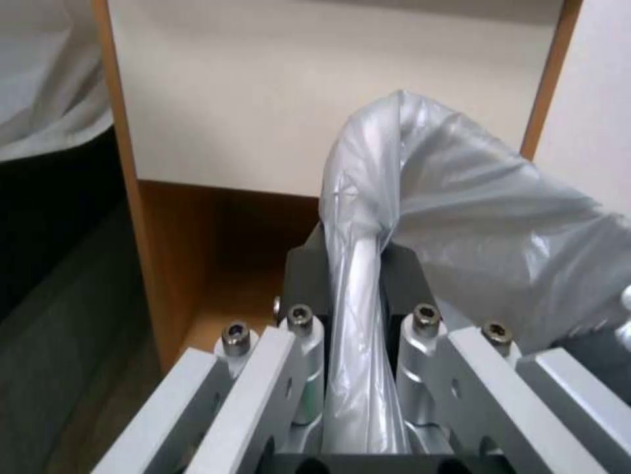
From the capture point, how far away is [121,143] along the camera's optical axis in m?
0.293

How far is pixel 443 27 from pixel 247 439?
0.844 ft

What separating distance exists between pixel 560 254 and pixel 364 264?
114 millimetres

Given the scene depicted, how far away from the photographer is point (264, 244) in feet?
2.072

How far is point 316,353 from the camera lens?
9.5cm

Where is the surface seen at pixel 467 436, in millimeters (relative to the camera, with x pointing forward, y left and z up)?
(78, -37, -36)

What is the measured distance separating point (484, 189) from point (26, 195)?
0.395 m

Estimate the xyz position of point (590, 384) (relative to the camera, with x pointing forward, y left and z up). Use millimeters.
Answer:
(72, -62, -25)

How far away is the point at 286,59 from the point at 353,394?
219mm

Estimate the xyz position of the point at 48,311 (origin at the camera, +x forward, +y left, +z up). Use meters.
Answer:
(0.388, 0.327, -0.067)

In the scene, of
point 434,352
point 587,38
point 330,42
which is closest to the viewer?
point 434,352

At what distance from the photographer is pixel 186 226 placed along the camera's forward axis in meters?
0.438

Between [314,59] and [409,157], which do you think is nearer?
[409,157]

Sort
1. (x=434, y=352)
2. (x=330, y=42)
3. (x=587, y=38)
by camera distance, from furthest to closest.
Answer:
(x=587, y=38)
(x=330, y=42)
(x=434, y=352)

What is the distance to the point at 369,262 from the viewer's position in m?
0.110

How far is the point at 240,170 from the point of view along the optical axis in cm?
29.8

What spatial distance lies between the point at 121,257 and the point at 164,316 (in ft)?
0.686

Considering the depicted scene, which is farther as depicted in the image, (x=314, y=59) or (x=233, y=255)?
(x=233, y=255)

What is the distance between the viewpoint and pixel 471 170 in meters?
0.140

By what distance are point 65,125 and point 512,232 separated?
1.188 ft

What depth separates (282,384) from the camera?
0.259ft

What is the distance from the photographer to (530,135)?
0.271 metres

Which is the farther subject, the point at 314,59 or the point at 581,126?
the point at 581,126
